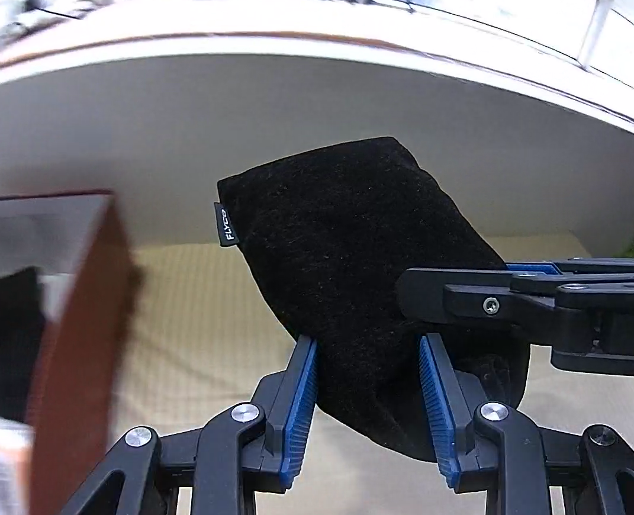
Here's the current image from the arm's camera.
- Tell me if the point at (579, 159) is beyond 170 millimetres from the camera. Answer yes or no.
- yes
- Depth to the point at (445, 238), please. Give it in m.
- 0.16 metres
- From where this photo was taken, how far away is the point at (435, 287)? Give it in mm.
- 126 millimetres
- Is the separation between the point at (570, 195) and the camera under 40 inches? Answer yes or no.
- yes
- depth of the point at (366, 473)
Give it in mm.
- 219 millimetres
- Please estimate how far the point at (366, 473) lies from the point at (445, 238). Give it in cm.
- 17 centimetres
